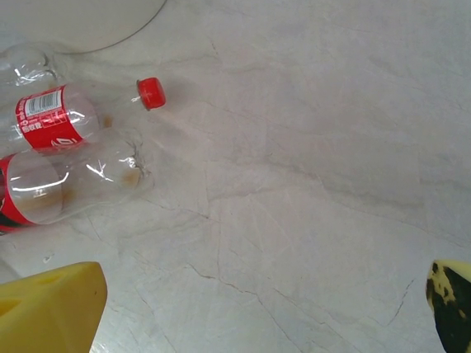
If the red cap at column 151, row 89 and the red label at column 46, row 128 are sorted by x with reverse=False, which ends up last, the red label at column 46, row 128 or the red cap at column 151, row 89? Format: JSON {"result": "the red cap"}
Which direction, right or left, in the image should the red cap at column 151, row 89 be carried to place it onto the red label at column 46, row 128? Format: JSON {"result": "left"}
